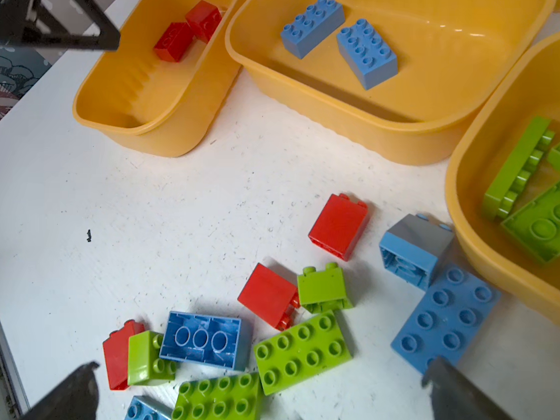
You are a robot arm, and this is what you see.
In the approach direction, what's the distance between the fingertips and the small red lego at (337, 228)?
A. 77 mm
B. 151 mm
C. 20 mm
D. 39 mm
B.
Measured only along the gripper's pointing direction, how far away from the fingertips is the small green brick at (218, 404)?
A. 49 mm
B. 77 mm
B.
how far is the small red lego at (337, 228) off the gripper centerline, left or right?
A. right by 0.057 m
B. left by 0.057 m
A.
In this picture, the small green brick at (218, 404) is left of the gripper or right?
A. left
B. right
A.
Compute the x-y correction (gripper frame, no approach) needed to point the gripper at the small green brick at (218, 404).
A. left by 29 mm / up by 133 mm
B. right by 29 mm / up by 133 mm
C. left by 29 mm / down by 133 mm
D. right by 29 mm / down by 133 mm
C.
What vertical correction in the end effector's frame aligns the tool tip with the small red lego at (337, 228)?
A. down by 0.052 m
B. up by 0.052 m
A.
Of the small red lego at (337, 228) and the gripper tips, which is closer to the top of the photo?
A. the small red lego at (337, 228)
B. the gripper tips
A.
